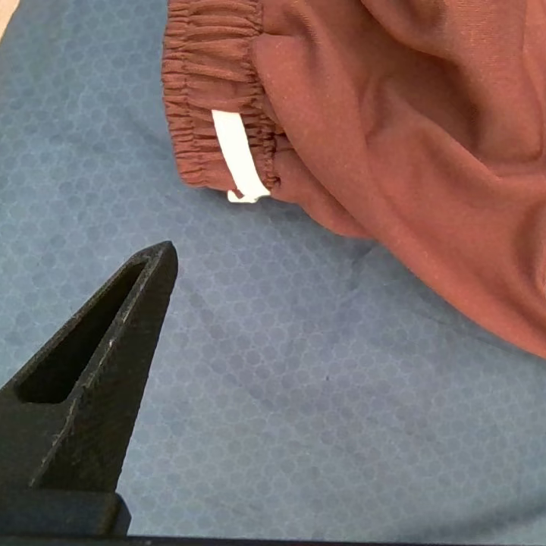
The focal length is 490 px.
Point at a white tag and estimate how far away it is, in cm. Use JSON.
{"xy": [230, 130], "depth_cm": 18.3}
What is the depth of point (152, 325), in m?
0.108
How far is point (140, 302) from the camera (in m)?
0.098
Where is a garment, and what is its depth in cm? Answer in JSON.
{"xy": [479, 133], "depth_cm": 19.5}
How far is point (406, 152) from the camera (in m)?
0.191
